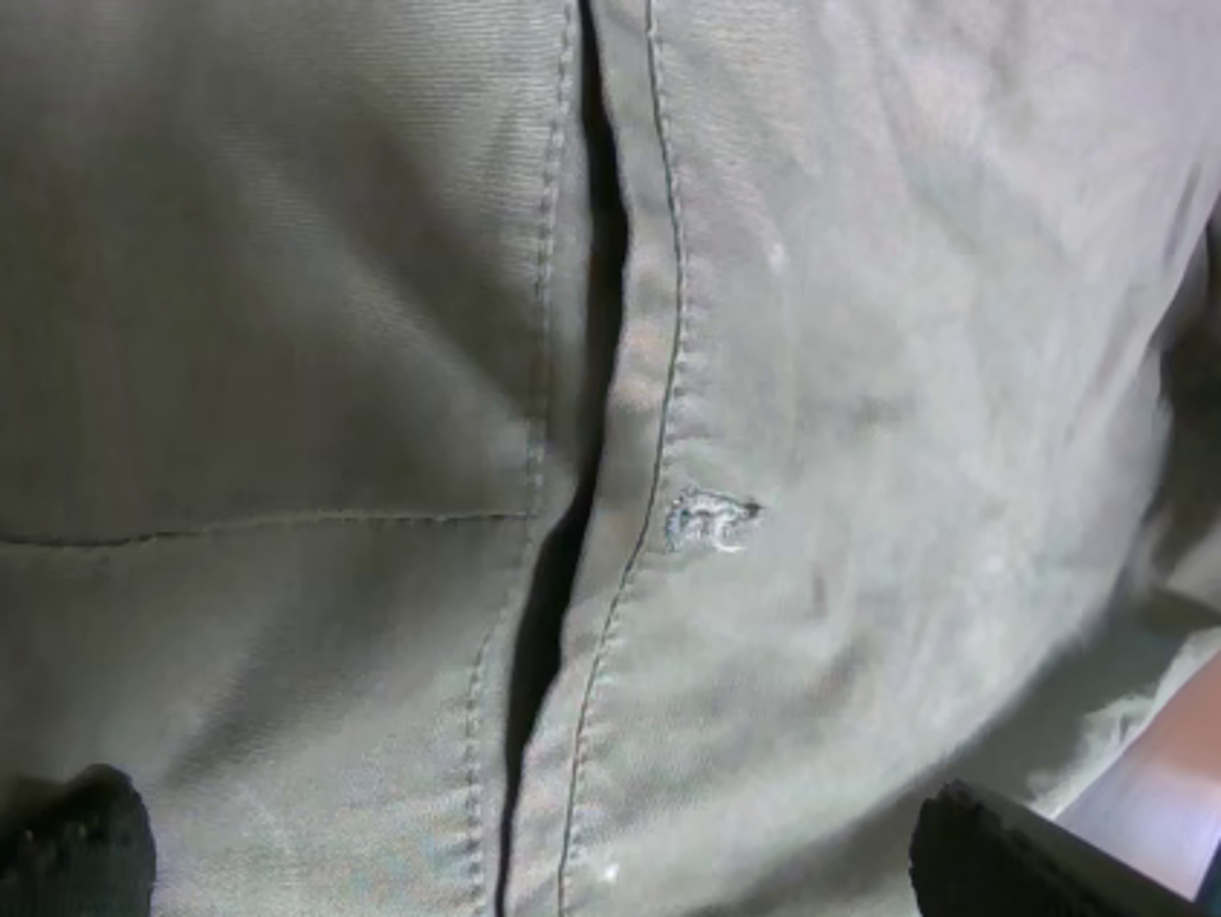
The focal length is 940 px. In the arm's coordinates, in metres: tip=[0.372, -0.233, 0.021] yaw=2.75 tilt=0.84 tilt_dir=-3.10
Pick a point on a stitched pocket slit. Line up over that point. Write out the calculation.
Stitched pocket slit: at (568, 556)
Spot straight below the gripper: (345, 745)
Error right in the image ≈ 0.040 m
Error up in the image ≈ 0.019 m
Image right, in the arm's axes = (cos(yaw), sin(yaw)) = (cos(2.75), sin(2.75)) = (-0.924, 0.382)
Image up, in the arm's axes = (-sin(yaw), cos(yaw)) = (-0.382, -0.924)
Move = error right × image right + error up × image up = 0.040 × (-0.924, 0.382) + 0.019 × (-0.382, -0.924) = (-0.044, -0.002) m
Target = tip + move = (0.372, -0.233) + (-0.044, -0.002) = (0.328, -0.235) m
Length of the move = √((-0.044)² + (-0.002)²) = 0.044 m
Already lined up (within 0.02 m)? 0.044 ≥ 0.02, so no
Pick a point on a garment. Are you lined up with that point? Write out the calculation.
Garment: at (180, 325)
Spot straight below the gripper: (345, 745)
Error right in the image ≈ -0.019 m
Error up in the image ≈ 0.051 m
Image right, in the arm's axes = (cos(yaw), sin(yaw)) = (cos(2.75), sin(2.75)) = (-0.924, 0.382)
Image up, in the arm's axes = (-sin(yaw), cos(yaw)) = (-0.382, -0.924)
Move = error right × image right + error up × image up = -0.019 × (-0.924, 0.382) + 0.051 × (-0.382, -0.924) = (-0.002, -0.054) m
Target = tip + move = (0.372, -0.233) + (-0.002, -0.054) = (0.370, -0.287) m
Length of the move = √((-0.002)² + (-0.054)²) = 0.054 m
Lined up (within 0.02 m)? 0.054 ≥ 0.02, so no
